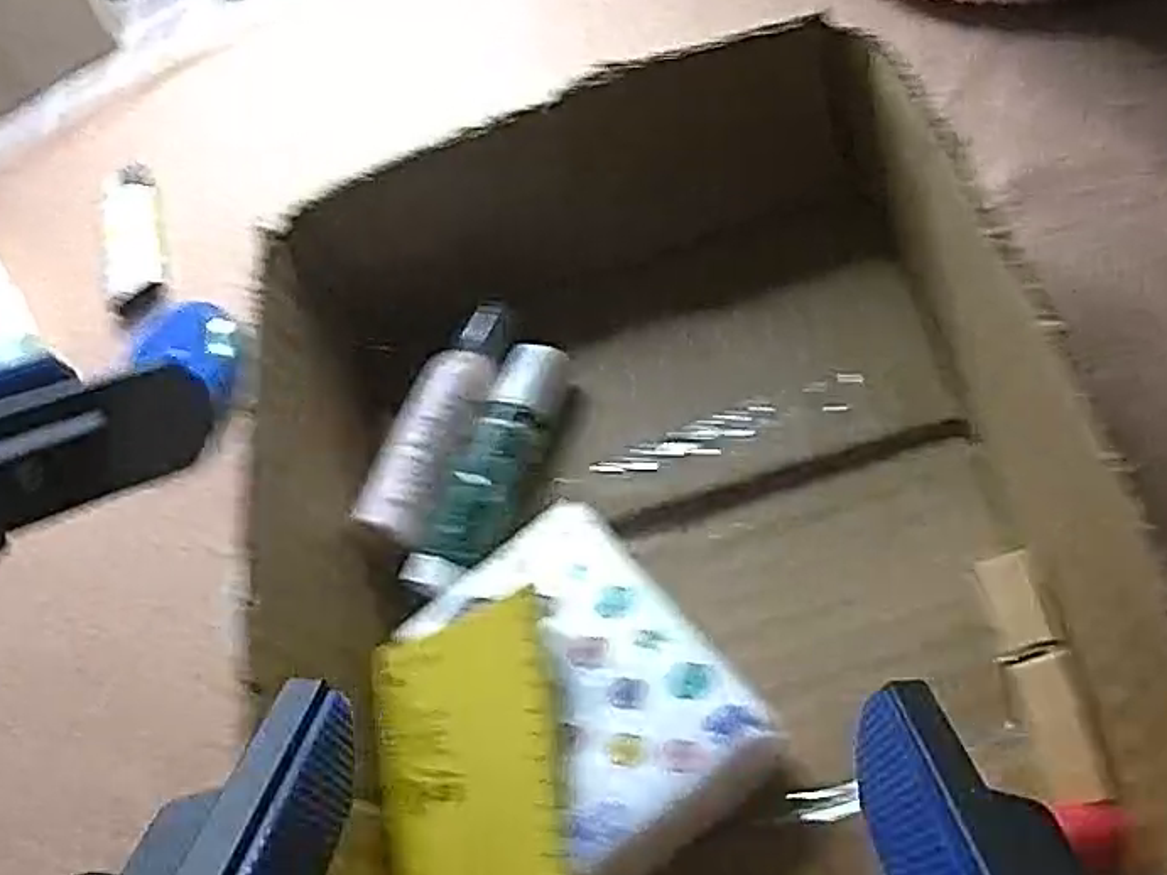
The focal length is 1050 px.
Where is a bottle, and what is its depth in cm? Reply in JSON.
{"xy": [404, 482], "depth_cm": 25.7}
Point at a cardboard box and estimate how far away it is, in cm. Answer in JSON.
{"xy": [835, 406], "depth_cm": 25.4}
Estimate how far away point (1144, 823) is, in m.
0.166
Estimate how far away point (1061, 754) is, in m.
0.186
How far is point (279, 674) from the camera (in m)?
0.209
